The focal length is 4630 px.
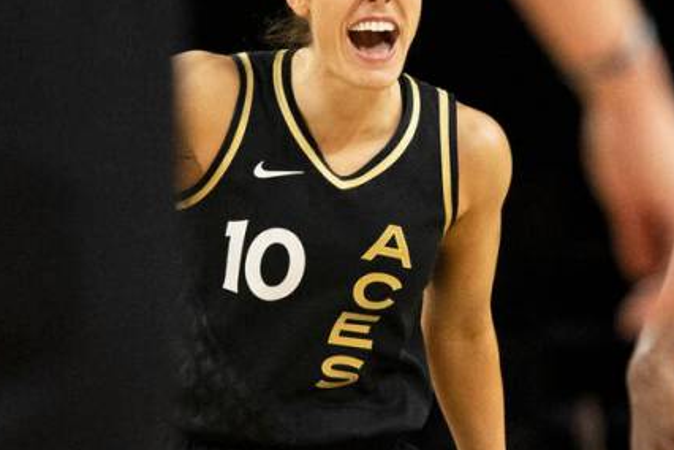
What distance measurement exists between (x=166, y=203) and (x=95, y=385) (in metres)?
0.17

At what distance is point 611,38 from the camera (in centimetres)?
312

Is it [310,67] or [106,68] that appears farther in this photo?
[310,67]

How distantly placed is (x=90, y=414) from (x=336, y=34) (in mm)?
6248

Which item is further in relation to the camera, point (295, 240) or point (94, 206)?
point (295, 240)

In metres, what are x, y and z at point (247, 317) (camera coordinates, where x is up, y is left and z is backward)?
(-0.17, 0.16, -8.42)

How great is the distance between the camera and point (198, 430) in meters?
8.47

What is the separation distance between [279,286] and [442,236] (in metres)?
0.58

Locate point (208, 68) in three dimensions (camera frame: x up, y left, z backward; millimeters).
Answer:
(295, 244, -8762)

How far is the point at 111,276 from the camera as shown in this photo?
2914mm

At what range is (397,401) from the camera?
8.66 m

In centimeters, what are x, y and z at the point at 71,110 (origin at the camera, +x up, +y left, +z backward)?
(7, 17, -290)

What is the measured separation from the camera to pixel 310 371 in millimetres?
8463

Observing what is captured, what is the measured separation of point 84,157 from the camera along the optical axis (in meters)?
2.89

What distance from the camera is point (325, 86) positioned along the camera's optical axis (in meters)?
8.95

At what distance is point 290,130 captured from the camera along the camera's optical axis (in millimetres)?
8713

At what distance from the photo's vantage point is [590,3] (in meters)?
3.12

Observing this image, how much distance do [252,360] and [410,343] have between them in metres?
0.51

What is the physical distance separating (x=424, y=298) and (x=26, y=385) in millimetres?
6233

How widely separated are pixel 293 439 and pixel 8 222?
5571 millimetres
